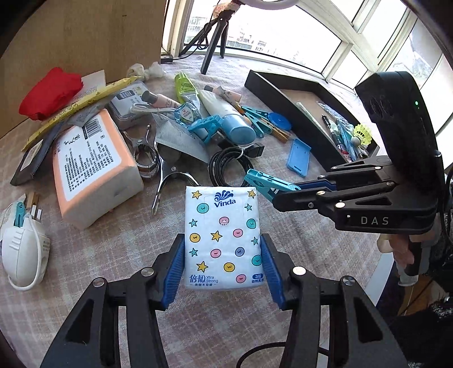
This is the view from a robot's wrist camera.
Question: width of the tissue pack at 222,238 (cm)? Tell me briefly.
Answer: The span of the tissue pack at 222,238 from edge to edge is 5 cm.

